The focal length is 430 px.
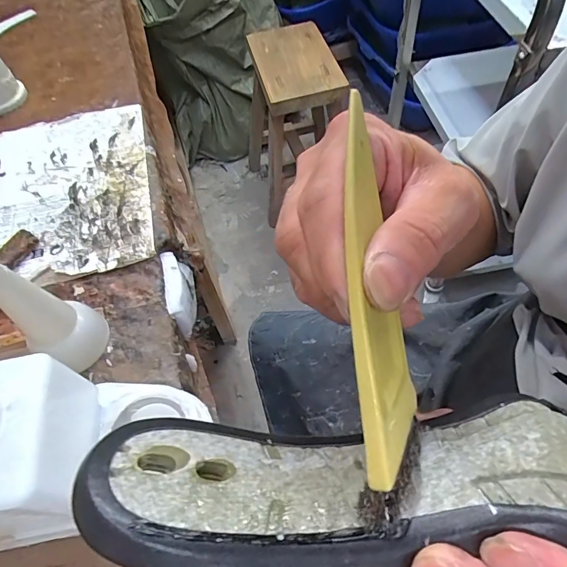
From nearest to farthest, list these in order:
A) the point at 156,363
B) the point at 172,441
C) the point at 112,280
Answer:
the point at 172,441 < the point at 156,363 < the point at 112,280

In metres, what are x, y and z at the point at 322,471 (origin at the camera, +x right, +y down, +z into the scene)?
(0.013, 0.063, 0.143)

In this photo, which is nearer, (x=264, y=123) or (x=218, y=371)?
(x=218, y=371)

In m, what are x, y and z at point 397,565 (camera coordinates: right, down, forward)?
(0.032, 0.079, 0.120)

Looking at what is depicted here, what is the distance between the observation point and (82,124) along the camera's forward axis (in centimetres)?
61.6

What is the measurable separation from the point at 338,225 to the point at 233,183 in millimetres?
1385

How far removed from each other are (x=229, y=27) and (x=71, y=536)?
1283mm

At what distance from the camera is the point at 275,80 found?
1.038 meters

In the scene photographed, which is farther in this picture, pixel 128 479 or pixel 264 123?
pixel 264 123

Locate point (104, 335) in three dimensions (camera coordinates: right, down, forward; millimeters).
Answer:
(-179, 51, 427)

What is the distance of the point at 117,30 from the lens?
77.2 cm

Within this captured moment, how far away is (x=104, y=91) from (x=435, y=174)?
643 millimetres

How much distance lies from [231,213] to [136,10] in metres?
0.607

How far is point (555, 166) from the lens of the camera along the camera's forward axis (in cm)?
27.5

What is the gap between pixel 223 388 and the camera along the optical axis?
1.101 meters

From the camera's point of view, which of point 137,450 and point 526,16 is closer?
point 137,450

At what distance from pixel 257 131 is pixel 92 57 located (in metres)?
0.711

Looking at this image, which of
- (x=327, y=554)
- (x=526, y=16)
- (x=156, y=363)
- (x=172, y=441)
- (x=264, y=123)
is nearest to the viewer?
(x=327, y=554)

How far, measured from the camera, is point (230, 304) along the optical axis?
120.7 centimetres

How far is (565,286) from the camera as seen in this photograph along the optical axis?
0.270m

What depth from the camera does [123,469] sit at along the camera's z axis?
5.00 inches

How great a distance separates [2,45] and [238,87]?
2.398 feet

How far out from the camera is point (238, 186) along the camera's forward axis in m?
1.461
